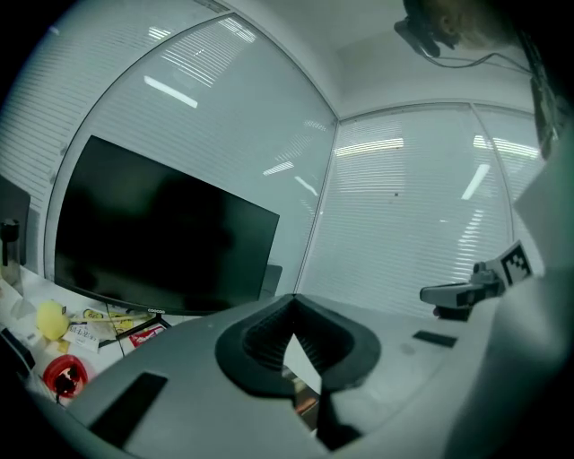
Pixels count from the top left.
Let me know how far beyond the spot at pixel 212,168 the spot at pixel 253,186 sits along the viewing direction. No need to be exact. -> Roughly 5 inches.
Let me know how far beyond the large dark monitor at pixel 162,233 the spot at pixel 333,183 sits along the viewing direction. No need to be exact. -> Roughly 27 inches.
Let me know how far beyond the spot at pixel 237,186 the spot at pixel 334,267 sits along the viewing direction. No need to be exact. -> Roughly 9 inches.
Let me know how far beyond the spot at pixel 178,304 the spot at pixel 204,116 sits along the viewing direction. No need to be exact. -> Roughly 5 inches.
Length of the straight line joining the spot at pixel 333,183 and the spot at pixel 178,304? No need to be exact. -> About 41 inches.
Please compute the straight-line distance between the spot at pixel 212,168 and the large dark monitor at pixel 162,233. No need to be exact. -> approx 12 inches
